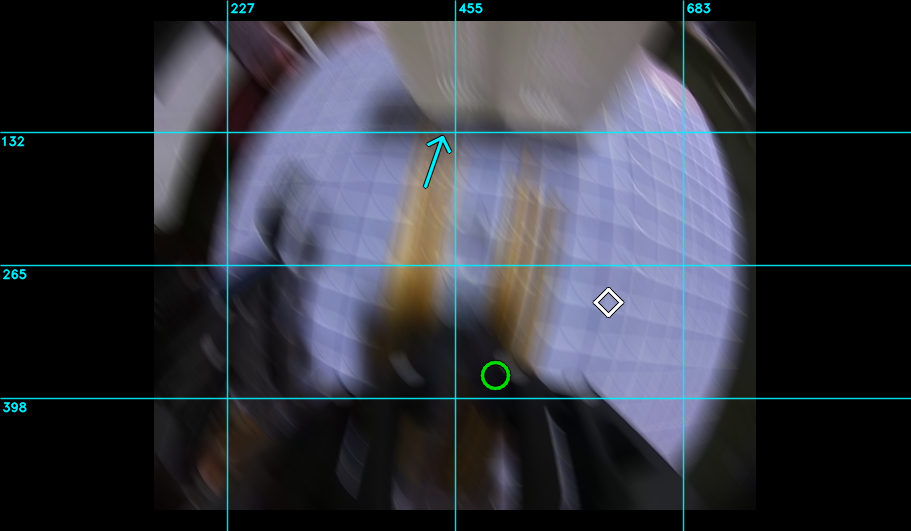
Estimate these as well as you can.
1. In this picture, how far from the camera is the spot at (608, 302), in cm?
About 13.2 centimeters from the camera.
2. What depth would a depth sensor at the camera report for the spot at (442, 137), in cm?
15.6 centimeters or so.
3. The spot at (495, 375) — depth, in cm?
Roughly 7.8 centimeters.
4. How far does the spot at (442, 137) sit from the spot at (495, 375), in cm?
Estimated: 16.2 centimeters.
